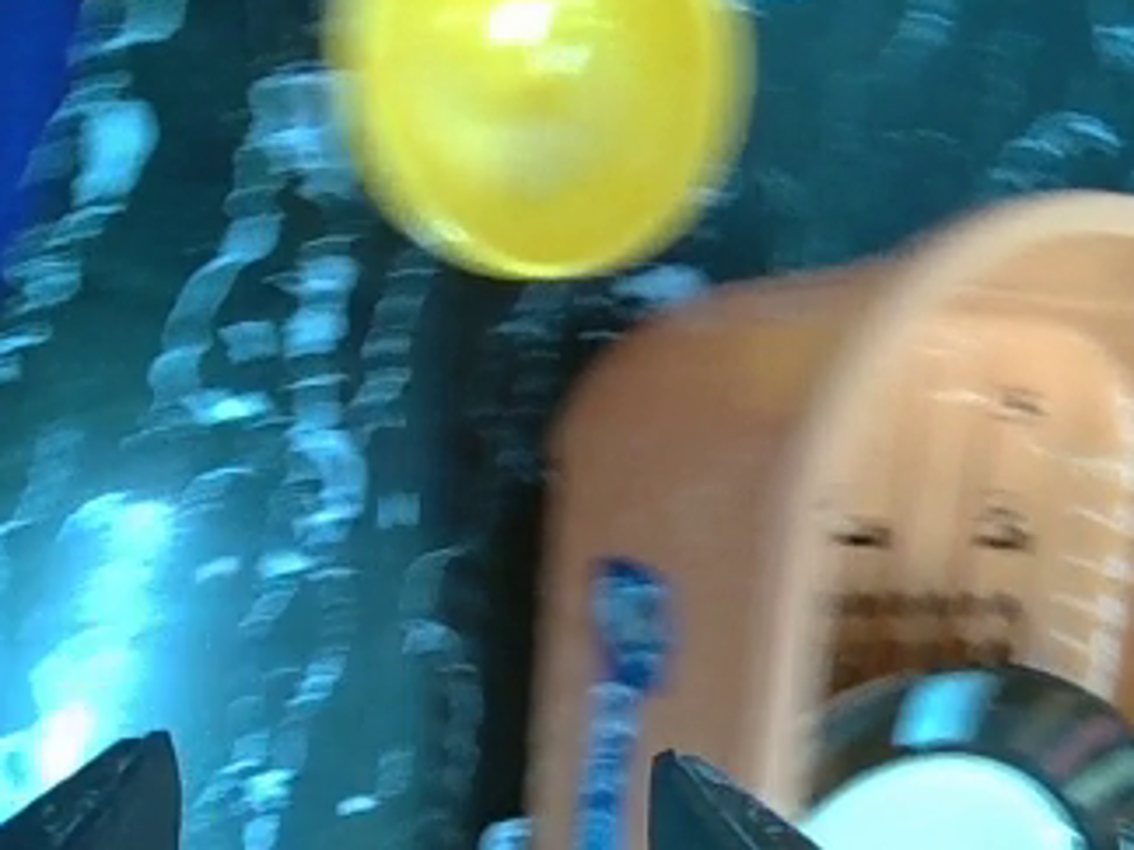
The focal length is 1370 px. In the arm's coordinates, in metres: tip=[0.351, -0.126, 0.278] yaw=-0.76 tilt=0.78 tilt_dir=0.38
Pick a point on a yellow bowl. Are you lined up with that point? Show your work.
Yellow bowl: pixel (533, 50)
Where the gripper would land if lowered straight down: (78, 525)
Error right in the image ≈ 0.124 m
Error up in the image ≈ 0.135 m
Image right, in the arm's axes = (cos(yaw), sin(yaw)) = (cos(-0.76), sin(-0.76)) = (0.725, -0.689)
Image up, in the arm's axes = (-sin(yaw), cos(yaw)) = (0.689, 0.725)
Move = error right × image right + error up × image up = 0.124 × (0.725, -0.689) + 0.135 × (0.689, 0.725) = (0.183, 0.012) m
Goal = tip + move = (0.351, -0.126) + (0.183, 0.012) = (0.534, -0.114) m
Length of the move = √(0.183² + 0.012²) = 0.183 m
Lined up (within 0.02 m)? 0.183 ≥ 0.02, so no
